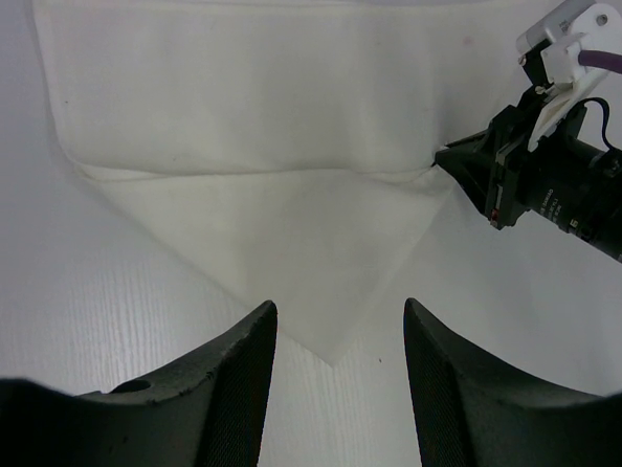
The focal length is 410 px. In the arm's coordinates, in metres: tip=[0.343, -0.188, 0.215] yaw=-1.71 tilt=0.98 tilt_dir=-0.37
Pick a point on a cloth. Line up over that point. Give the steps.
Cloth: at (268, 135)
Spot straight below the gripper: (262, 290)
Error right in the picture: about 0.003 m
Error up in the picture: about 0.128 m
Picture right, in the arm's axes = (cos(yaw), sin(yaw)) = (cos(-1.71), sin(-1.71)) = (-0.139, -0.990)
Picture up, in the arm's axes = (-sin(yaw), cos(yaw)) = (0.990, -0.139)
Move = error right * picture right + error up * picture up = 0.003 * (-0.139, -0.990) + 0.128 * (0.990, -0.139) = (0.126, -0.021) m
New position = tip + move = (0.343, -0.188) + (0.126, -0.021) = (0.469, -0.209) m
Distance to move = sqrt(0.126^2 + (-0.021)^2) = 0.128 m
Lined up to begin with (within 0.02 m)? 0.128 >= 0.02, so no
